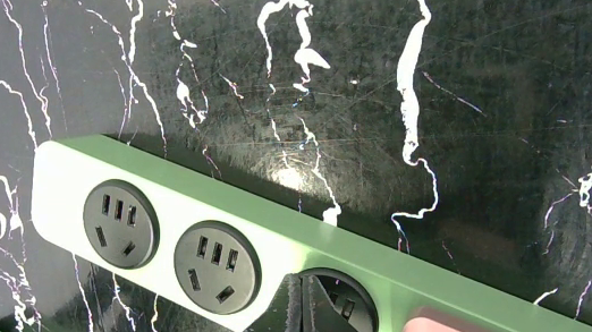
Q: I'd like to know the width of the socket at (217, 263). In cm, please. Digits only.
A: 3.6
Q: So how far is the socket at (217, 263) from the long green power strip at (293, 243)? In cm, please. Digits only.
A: 3.1
